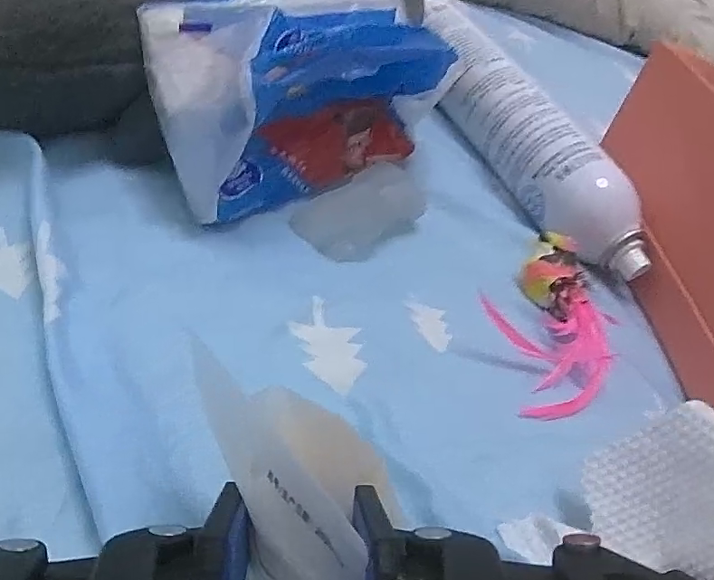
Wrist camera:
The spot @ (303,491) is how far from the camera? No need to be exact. 0.12m.
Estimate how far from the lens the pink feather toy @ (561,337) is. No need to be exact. 0.31m.
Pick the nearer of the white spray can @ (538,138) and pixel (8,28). Pixel (8,28).
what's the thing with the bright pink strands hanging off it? it looks like a feathery toy or lure with a yellow and orange top.
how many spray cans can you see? just one
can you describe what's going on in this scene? a gripper is holding a translucent piece of something with dark print on it, above a light blue sheet patterned with white trees. around it are a blue and white plastic package, a pale spray can, a bright feathery thing and some white textured paper or cloth. an orange-brown panel or box sits along the right side.
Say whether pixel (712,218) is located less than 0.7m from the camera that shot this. Yes.
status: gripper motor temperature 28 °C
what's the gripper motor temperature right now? 28 °C
